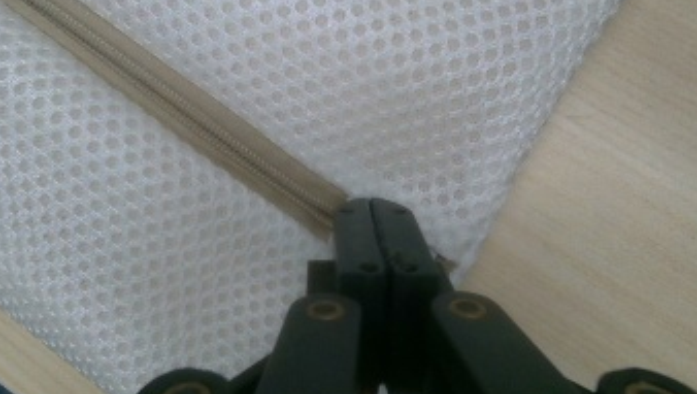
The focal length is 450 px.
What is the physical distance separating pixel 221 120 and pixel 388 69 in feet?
0.149

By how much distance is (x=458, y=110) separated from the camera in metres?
0.113

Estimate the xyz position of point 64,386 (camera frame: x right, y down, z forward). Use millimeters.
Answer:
(-82, 55, 124)

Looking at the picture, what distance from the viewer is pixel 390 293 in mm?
73

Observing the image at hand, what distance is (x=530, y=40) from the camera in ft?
0.366

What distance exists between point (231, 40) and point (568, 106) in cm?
8.6

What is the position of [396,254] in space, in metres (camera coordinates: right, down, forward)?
(0.008, 0.010, 0.077)

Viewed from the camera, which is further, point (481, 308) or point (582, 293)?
point (582, 293)

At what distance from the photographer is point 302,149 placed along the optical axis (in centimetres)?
11.8

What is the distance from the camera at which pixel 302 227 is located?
0.346 ft

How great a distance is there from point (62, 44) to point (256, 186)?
0.223ft

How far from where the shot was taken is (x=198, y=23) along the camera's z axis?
0.113 m

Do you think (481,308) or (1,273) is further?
(1,273)

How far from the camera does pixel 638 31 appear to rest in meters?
0.110

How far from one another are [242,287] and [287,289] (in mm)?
10

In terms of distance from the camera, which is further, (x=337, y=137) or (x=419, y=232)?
(x=337, y=137)

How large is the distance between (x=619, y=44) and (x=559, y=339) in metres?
0.074

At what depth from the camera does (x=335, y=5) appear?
0.374 feet

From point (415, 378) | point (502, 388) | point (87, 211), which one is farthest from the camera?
point (87, 211)

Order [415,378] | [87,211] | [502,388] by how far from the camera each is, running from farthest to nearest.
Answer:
1. [87,211]
2. [415,378]
3. [502,388]

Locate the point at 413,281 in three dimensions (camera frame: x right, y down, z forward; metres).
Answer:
(0.010, 0.014, 0.072)

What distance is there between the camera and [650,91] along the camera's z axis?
11.0 centimetres
